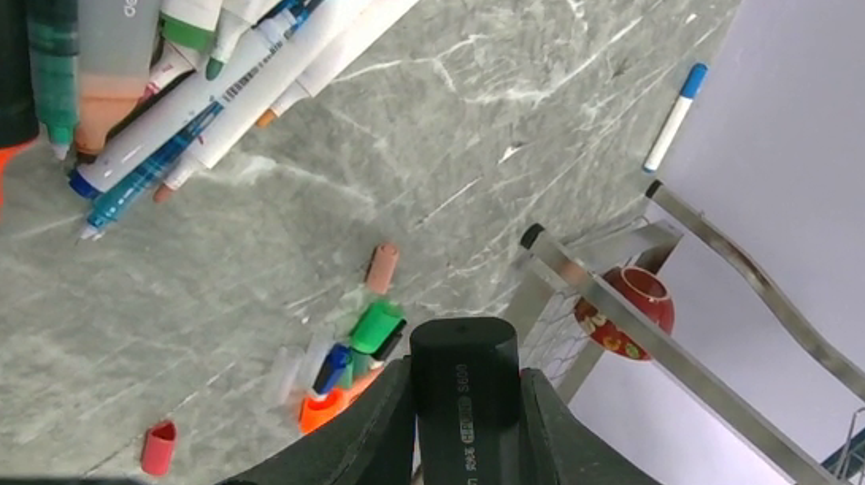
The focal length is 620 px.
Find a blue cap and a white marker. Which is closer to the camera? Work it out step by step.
Blue cap: pixel (76, 181), depth ≈ 18.1 cm
White marker: pixel (697, 73), depth ≈ 54.8 cm
Compare the depths: 18.1 < 54.8
Answer: blue cap
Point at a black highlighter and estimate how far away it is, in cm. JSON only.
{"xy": [464, 358], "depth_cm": 14.1}
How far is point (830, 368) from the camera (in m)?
0.603
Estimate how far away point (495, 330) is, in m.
0.145
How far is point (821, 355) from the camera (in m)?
0.608
